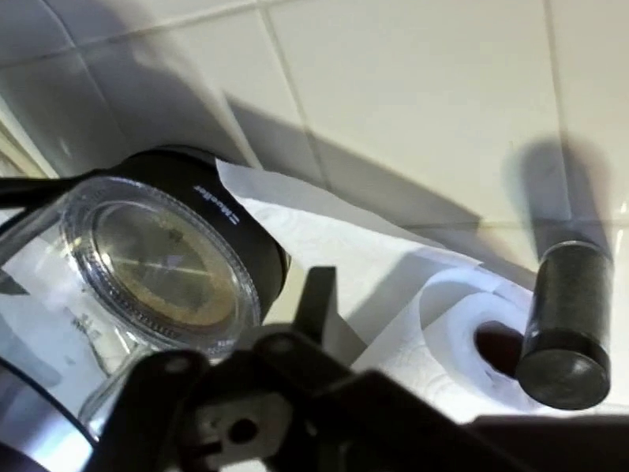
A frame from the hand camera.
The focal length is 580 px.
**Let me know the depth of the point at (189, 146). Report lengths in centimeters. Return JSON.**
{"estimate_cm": 41.8}

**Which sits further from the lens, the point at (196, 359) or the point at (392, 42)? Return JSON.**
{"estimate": "point at (392, 42)"}

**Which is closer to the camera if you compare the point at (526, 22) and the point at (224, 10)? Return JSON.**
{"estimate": "point at (526, 22)"}

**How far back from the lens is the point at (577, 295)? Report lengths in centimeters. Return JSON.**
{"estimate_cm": 28.3}

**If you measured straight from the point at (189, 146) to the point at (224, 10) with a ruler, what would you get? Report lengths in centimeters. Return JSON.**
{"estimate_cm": 10.8}

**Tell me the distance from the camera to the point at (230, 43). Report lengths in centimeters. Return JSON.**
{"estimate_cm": 35.3}

